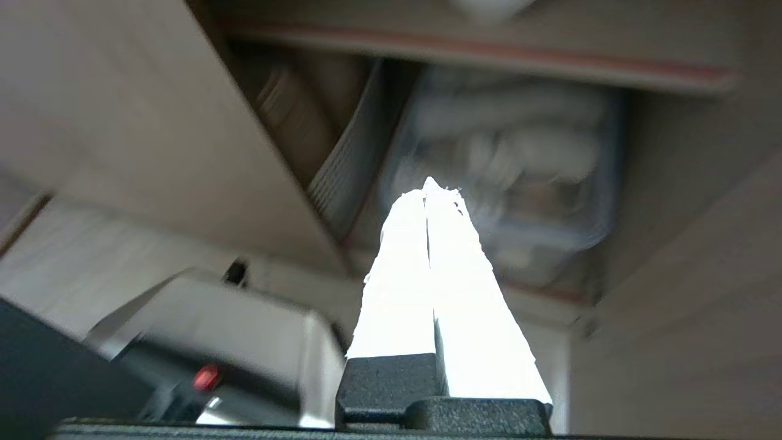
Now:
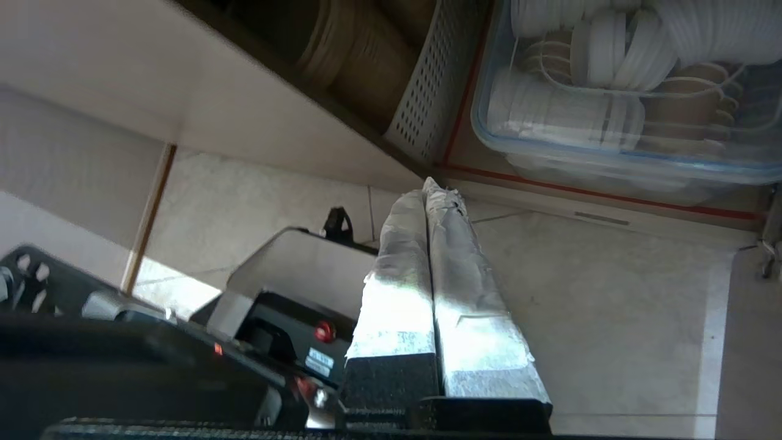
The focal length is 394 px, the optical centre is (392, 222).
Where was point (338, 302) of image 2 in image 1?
[225, 352]
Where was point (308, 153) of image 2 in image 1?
[225, 199]
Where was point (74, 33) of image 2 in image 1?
[59, 24]
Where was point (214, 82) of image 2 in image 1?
[175, 98]
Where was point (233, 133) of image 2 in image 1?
[153, 168]
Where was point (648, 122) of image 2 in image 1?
[507, 204]
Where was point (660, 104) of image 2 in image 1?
[514, 193]
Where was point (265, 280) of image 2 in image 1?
[143, 326]
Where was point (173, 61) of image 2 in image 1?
[147, 69]
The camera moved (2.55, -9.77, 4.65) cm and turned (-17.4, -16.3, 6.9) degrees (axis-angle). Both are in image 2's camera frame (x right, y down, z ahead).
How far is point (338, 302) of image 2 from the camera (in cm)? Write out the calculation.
Match in image 1: (225, 352)
Lens distortion: small
With the camera's turn undone = (225, 352) rotated by (17.4, 16.3, -6.9) degrees = (359, 233)
Parallax in y = 233 - 302 = -69 px
Pixels from centre = 233 - 222 = 11 px
Depth = (focal length * move down - pixels from centre * move ahead) / parallax = (394 * (-9.77) - 11 * 4.65) / (-69) = (-3849.38 - 51.15) / (-69) = -3900.53 / (-69) = 56.5 cm
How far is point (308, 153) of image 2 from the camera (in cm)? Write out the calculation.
Match in image 1: (225, 199)
Lens distortion: small
With the camera's turn undone = (225, 199) rotated by (17.4, 16.3, -6.9) degrees = (332, 93)
Parallax in y = 93 - 153 = -60 px
Pixels from centre = 93 - 222 = -129 px
Depth = (focal length * move down - pixels from centre * move ahead) / parallax = (394 * (-9.77) - (-129) * 4.65) / (-60) = (-3849.38 - (-599.85)) / (-60) = -3249.53 / (-60) = 54.2 cm
